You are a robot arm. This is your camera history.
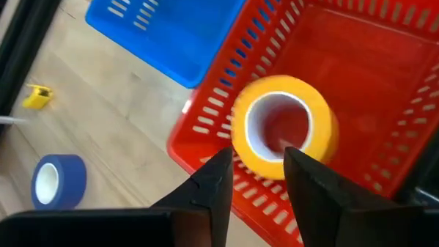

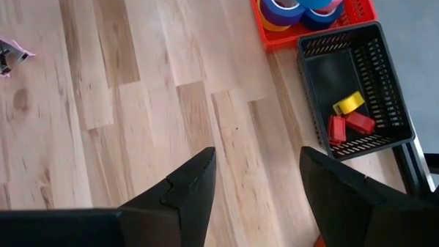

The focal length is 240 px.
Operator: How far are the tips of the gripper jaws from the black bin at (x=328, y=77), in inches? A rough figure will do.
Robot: 10 in.
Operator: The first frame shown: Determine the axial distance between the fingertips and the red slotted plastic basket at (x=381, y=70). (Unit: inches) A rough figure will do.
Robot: 2 in.
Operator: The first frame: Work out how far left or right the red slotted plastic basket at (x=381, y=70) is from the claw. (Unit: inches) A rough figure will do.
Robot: 3 in to the right.
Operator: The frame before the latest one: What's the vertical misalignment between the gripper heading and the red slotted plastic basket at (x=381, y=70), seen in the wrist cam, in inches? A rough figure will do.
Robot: 1 in up.
